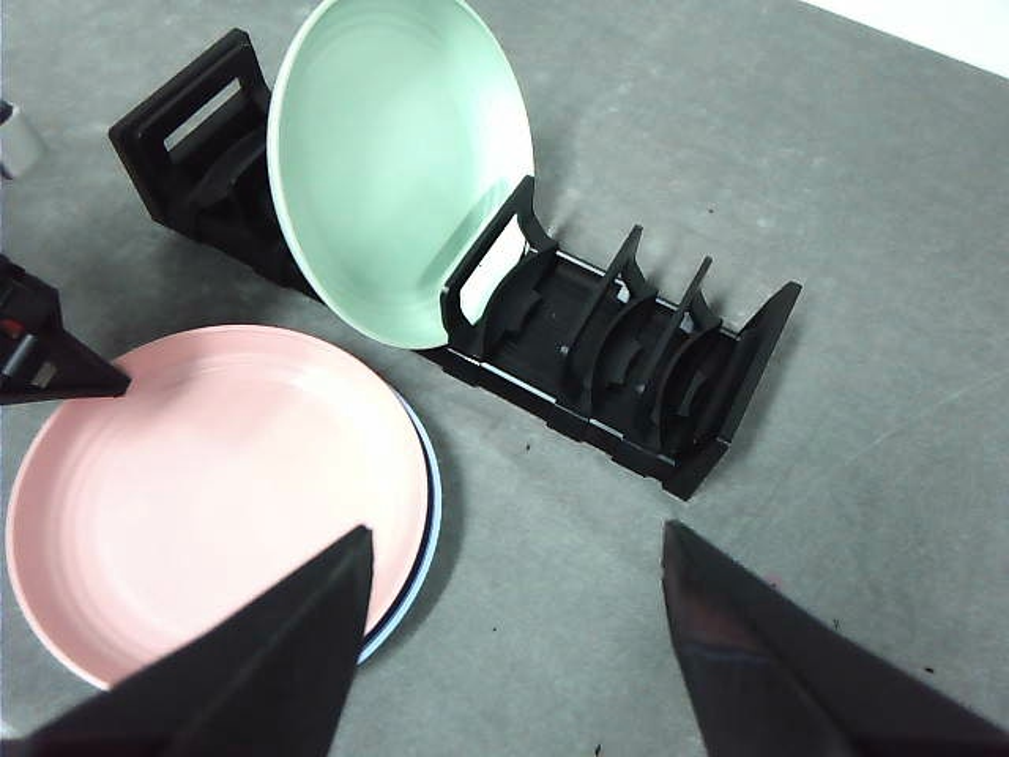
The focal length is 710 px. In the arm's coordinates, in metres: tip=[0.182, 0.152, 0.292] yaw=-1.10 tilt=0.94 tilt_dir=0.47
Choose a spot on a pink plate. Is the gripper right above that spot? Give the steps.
Pink plate: at (207, 491)
Spot straight below the gripper: (512, 735)
Offset right in the picture ≈ -0.173 m
Offset up in the picture ≈ 0.119 m
Picture right, in the arm's axes = (cos(yaw), sin(yaw)) = (cos(-1.10), sin(-1.10)) = (0.454, -0.891)
Picture up, in the arm's axes = (-sin(yaw), cos(yaw)) = (0.891, 0.454)
Move = offset right × picture right + offset up × picture up = -0.173 × (0.454, -0.891) + 0.119 × (0.891, 0.454) = (0.027, 0.208) m
Target = tip + move = (0.182, 0.152) + (0.027, 0.208) = (0.209, 0.360) m
Length of the move = √(0.027² + 0.208²) = 0.210 m
Lined up (within 0.02 m)? 0.210 ≥ 0.02, so no
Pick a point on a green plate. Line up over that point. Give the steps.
Green plate: at (396, 158)
Spot straight below the gripper: (512, 735)
Offset right in the picture ≈ -0.072 m
Offset up in the picture ≈ 0.293 m
Picture right, in the arm's axes = (cos(yaw), sin(yaw)) = (cos(-1.10), sin(-1.10)) = (0.454, -0.891)
Picture up, in the arm's axes = (-sin(yaw), cos(yaw)) = (0.891, 0.454)
Move = offset right × picture right + offset up × picture up = -0.072 × (0.454, -0.891) + 0.293 × (0.891, 0.454) = (0.228, 0.197) m
Target = tip + move = (0.182, 0.152) + (0.228, 0.197) = (0.410, 0.349) m
Length of the move = √(0.228² + 0.197²) = 0.301 m
Lined up already (within 0.02 m)? 0.301 ≥ 0.02, so no
